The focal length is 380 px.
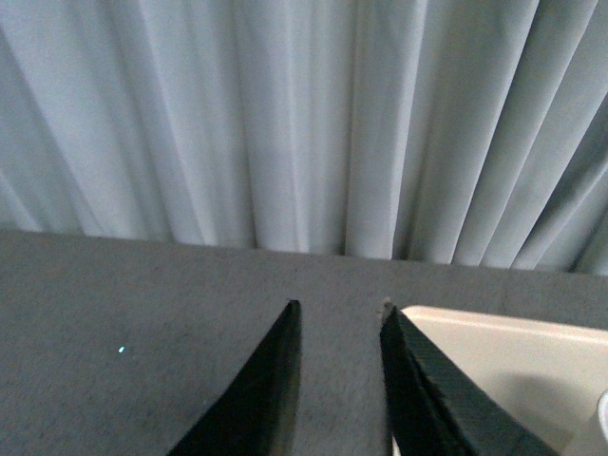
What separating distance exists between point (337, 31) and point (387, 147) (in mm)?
135

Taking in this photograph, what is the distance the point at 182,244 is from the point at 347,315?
27.5 cm

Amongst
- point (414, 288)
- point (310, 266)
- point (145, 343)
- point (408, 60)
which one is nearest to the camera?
point (408, 60)

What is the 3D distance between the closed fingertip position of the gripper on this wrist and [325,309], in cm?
35.9

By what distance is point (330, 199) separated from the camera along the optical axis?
52.6 cm

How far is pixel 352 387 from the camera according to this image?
361 millimetres

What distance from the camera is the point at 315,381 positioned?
0.37 metres

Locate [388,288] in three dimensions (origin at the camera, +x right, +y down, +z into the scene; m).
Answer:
(0.108, 0.070, 0.488)

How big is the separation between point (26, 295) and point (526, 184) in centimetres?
61.9

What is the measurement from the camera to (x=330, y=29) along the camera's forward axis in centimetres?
40.2

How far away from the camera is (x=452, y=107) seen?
409 millimetres

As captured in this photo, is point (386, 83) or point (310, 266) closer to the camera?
point (386, 83)

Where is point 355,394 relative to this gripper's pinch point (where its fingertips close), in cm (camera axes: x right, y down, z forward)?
(4.0, 13.0, 25.2)

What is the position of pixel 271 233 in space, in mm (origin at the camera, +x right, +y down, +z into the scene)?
(-46, -1, 539)

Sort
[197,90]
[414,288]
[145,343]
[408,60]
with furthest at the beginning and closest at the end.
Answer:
1. [414,288]
2. [197,90]
3. [145,343]
4. [408,60]

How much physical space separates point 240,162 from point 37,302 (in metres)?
0.30

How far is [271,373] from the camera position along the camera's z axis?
0.07 m

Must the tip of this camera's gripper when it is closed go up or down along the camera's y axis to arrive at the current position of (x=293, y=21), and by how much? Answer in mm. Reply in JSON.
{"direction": "up", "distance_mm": 230}

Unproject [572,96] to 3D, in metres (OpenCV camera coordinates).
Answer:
(0.262, -0.134, 0.365)

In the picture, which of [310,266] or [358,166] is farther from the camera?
[310,266]

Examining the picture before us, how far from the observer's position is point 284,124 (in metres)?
0.43

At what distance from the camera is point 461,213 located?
469mm

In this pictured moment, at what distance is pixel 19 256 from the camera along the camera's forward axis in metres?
0.54

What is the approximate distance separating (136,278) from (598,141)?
1.863 feet

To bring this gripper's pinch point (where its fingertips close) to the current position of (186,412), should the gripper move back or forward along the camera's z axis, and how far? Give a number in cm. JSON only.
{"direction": "forward", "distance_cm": 23.5}

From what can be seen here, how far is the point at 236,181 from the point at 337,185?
0.463ft

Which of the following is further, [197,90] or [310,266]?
[310,266]
